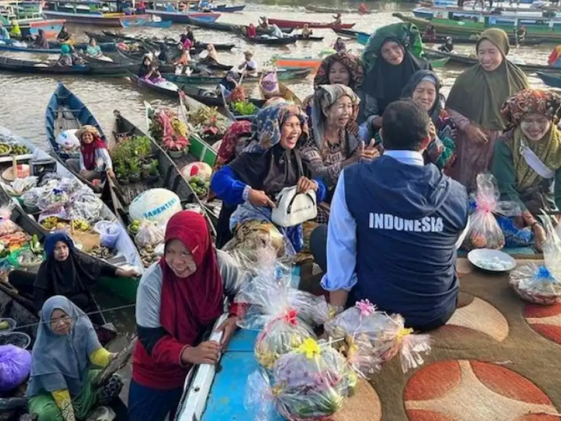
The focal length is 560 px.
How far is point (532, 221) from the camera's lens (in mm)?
4079

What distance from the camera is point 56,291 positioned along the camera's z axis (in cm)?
530

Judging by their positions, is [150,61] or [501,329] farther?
[150,61]

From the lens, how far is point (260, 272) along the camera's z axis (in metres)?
3.04

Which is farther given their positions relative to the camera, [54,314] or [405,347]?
[54,314]

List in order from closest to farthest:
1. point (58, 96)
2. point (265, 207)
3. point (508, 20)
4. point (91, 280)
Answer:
point (265, 207) → point (91, 280) → point (58, 96) → point (508, 20)

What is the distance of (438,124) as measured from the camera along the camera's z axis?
4.94 metres

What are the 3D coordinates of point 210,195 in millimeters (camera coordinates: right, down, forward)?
(-980, -209, 7795)

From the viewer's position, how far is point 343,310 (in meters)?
2.94

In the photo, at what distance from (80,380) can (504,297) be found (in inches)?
123

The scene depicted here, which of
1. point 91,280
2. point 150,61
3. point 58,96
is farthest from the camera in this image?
point 150,61

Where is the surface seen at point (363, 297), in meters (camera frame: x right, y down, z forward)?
(0.42, 0.45, 2.88)

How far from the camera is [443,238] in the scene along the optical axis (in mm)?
2721

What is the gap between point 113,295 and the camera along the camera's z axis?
641cm

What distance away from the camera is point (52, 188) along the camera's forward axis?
7660 millimetres

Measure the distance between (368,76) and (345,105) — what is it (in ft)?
4.41

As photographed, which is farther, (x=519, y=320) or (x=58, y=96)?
(x=58, y=96)

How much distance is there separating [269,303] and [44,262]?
3.44 m

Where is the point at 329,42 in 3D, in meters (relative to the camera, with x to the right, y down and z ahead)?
(2.23, -7.63, 25.47)

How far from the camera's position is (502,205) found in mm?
4166

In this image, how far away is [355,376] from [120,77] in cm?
1749

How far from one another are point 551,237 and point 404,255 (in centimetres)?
130

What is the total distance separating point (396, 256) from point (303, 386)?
794 millimetres
